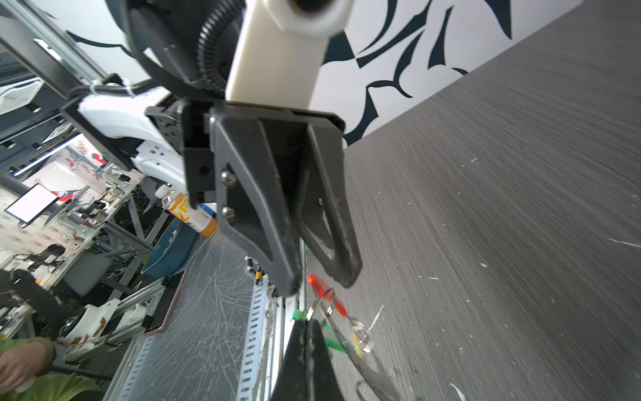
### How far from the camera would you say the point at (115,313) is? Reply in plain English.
In camera coordinates, the point at (115,313) has a depth of 76.9 cm.

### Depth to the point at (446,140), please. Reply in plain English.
The camera sees the point at (446,140) at a depth of 43.0 cm.

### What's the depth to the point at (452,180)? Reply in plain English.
The point at (452,180) sits 37.0 cm from the camera.

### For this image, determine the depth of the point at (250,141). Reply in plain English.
The camera is separated from the point at (250,141) by 10.3 cm.

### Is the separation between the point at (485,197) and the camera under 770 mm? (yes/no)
Yes

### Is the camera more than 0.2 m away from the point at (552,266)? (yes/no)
Yes

